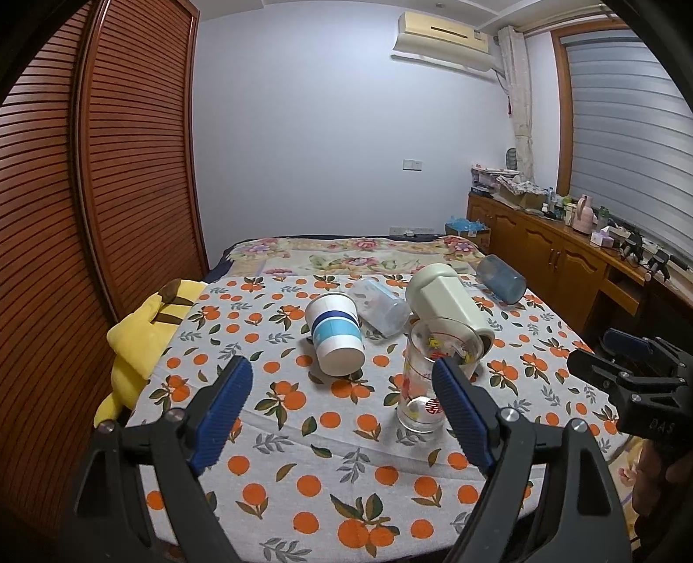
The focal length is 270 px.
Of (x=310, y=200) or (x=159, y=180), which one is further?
(x=310, y=200)

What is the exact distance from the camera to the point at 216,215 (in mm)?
2102

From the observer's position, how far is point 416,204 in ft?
7.531

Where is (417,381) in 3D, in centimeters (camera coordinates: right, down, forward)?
(5.8, 8.0, 20.2)

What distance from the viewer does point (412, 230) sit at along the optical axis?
2.411 metres

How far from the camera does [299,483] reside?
18.2cm

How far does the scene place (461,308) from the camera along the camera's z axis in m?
0.308

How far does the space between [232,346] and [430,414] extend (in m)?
0.266

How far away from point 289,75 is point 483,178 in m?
1.846

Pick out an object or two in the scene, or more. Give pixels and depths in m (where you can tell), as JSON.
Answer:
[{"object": "cluttered wooden sideboard", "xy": [565, 251], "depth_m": 1.199}, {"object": "clear plastic cup", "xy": [381, 305]}, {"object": "grey-blue cup", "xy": [501, 279], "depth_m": 0.451}, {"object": "yellow plush", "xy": [136, 334], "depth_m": 0.428}, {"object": "floral bedspread", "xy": [355, 255], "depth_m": 1.361}, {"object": "cream tumbler", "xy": [447, 303], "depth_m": 0.324}]

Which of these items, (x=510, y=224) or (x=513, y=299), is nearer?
(x=513, y=299)

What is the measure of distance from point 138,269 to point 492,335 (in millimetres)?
973

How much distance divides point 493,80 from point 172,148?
2.692 metres

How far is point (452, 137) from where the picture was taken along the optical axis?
6.639 feet

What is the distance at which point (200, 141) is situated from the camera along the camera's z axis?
1.778m

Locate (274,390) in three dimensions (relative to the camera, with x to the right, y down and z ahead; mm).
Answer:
(-81, 123, 279)

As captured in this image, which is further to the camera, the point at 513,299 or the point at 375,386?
the point at 513,299

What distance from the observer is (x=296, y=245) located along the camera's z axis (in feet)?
4.665
